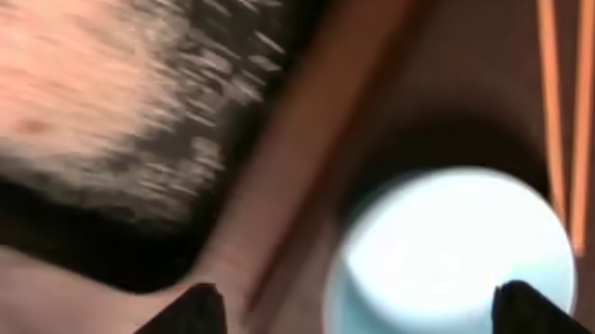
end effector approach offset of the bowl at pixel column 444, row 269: 155 millimeters
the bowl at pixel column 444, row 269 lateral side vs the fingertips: right
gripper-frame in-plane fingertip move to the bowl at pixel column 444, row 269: right by 48 millimeters, down by 129 millimeters
